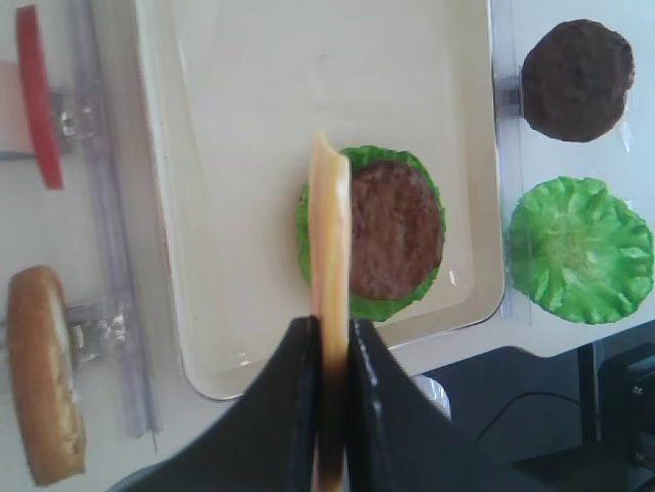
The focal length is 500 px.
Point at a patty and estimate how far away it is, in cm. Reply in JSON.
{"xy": [396, 214], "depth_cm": 32.5}
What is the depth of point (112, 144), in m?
0.29
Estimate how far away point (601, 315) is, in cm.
38.8
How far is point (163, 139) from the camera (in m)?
0.30
